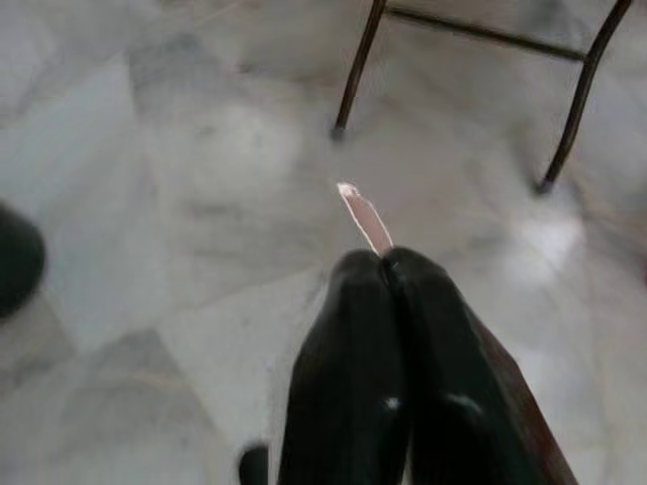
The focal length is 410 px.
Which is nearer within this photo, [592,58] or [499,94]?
[592,58]

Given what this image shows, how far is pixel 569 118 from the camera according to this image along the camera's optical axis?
76.5cm

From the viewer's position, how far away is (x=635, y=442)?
664 mm

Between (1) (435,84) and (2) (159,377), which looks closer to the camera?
(2) (159,377)

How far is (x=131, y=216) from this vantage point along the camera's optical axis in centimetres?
79.9

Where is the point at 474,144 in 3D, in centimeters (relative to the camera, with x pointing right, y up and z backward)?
(32.5, 19.8, -85.1)

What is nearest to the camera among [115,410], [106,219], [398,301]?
[398,301]

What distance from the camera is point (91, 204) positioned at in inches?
32.09

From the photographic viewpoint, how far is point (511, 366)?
65 millimetres

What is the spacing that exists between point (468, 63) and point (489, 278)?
18.78 inches

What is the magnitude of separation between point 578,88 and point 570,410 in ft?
1.88

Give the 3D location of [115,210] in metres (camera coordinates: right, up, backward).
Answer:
(-0.402, 0.057, -0.807)

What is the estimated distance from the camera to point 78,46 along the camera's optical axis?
0.89 m

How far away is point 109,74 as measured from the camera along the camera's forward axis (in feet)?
2.86

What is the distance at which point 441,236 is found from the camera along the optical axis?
80.3 centimetres

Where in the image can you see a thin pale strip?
(364,216)

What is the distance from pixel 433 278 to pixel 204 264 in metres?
0.72

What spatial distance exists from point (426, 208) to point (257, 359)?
43.2 cm
